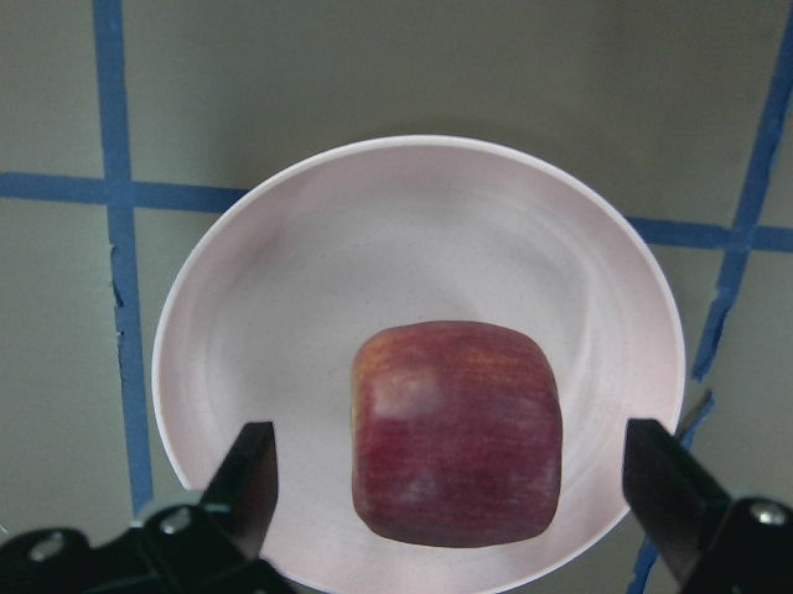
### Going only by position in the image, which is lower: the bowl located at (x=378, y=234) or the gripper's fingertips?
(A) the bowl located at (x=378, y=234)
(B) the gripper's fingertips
B

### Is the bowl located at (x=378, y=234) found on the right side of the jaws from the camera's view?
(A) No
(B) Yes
A

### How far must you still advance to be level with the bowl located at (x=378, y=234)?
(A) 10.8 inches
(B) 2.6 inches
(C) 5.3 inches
B

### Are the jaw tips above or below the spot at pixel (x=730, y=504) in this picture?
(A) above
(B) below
A

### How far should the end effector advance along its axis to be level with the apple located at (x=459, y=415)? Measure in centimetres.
0.7 centimetres

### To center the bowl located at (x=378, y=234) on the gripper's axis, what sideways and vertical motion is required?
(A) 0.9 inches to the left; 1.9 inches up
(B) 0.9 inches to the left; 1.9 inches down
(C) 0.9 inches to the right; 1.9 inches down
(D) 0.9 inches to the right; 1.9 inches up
A

